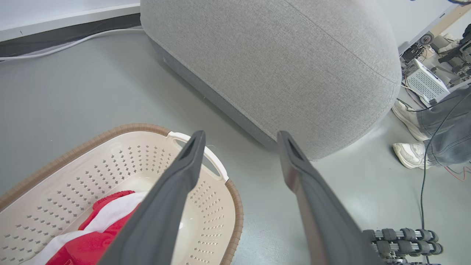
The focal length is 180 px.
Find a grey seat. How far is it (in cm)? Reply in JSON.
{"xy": [275, 66], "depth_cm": 28.1}
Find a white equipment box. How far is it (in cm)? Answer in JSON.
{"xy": [426, 83], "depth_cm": 110.5}
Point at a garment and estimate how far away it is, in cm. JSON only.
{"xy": [92, 242], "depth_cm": 19.7}
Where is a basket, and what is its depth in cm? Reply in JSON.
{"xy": [128, 128], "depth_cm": 22.9}
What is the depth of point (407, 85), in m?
1.169
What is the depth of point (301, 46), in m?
0.256
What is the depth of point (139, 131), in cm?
23.9
